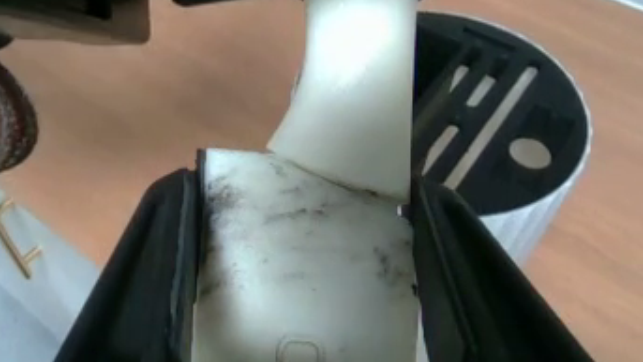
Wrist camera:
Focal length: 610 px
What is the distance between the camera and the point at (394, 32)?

14.2 centimetres.

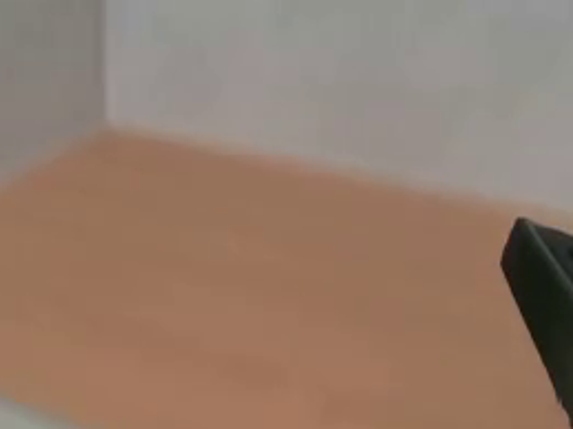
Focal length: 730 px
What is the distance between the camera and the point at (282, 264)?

74.5 centimetres.

